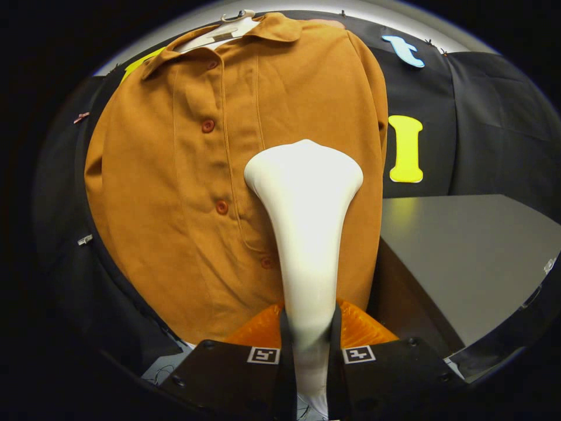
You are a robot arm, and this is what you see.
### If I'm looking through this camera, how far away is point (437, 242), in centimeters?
15.9 cm

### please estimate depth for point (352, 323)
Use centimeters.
8.9 cm

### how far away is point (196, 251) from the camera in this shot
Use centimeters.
19.6 cm

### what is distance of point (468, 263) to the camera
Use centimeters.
11.2 cm

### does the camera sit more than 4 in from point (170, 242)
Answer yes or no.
Yes

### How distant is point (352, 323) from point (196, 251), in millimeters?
175 mm

